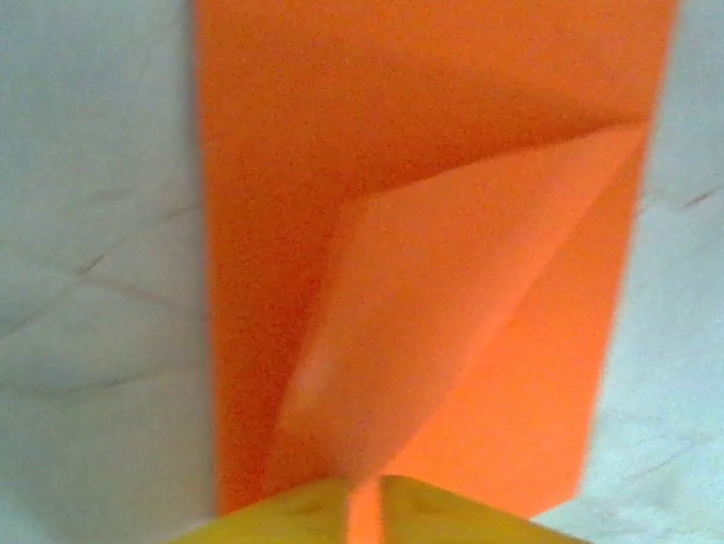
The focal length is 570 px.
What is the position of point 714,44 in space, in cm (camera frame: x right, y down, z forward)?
(7.8, -5.0, 12.6)

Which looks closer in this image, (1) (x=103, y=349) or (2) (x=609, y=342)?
(1) (x=103, y=349)

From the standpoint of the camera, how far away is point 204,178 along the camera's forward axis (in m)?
0.079

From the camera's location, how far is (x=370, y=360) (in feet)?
0.321

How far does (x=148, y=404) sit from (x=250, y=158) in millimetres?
40

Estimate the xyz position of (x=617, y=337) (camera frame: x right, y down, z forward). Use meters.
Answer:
(0.063, 0.016, 0.139)

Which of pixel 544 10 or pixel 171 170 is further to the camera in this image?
pixel 544 10

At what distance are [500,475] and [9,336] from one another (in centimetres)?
10.5

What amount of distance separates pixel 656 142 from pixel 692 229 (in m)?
0.031

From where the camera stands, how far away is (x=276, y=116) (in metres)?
0.082

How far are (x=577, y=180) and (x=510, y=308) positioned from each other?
2.9cm

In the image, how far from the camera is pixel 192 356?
0.281 feet

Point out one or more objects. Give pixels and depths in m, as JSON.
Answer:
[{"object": "paper", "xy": [425, 232], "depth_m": 0.098}]

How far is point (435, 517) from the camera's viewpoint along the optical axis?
0.242ft

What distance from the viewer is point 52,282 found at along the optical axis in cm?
7.3

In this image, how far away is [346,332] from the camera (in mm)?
94

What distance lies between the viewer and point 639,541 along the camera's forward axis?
178 millimetres

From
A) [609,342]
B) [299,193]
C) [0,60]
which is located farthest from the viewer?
[609,342]
